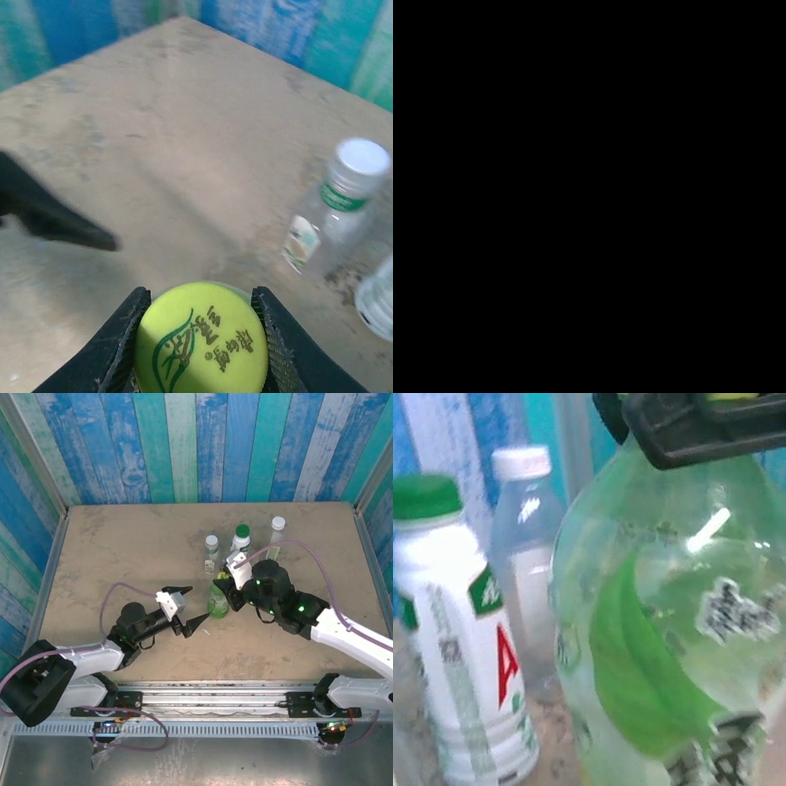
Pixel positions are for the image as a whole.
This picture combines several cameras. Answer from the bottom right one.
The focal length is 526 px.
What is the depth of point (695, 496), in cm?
11.1
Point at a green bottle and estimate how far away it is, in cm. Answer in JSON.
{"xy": [679, 727], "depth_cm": 12.1}
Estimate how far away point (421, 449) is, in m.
0.64
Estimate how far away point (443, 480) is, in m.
0.28
